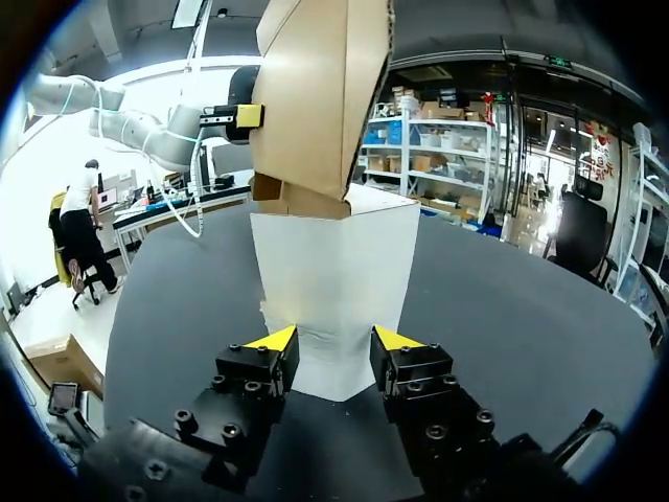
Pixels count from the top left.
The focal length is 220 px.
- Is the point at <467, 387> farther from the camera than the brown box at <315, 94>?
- Yes.
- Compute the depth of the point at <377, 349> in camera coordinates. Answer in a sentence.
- The distance from the camera to the point at <377, 349> is 91 millimeters.
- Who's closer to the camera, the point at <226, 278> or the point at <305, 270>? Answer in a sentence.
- Of the point at <226, 278> and the point at <305, 270>, the lower depth value goes to the point at <305, 270>.
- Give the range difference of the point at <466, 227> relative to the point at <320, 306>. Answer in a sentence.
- The additional distance from the camera to the point at <466, 227>, beyond the point at <320, 306>, is 1929 millimeters.
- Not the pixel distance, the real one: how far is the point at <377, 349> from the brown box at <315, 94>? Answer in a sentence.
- The straight-line distance between the point at <377, 349> and the brown box at <315, 94> is 117 millimeters.
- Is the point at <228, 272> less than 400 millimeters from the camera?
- Yes.
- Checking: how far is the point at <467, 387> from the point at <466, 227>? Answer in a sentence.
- The segment joining the point at <467, 387> and the point at <466, 227> has a length of 2300 millimeters.
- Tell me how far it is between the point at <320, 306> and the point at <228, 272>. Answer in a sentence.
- The direct distance between the point at <320, 306> and the point at <228, 272> works out to 258 millimeters.
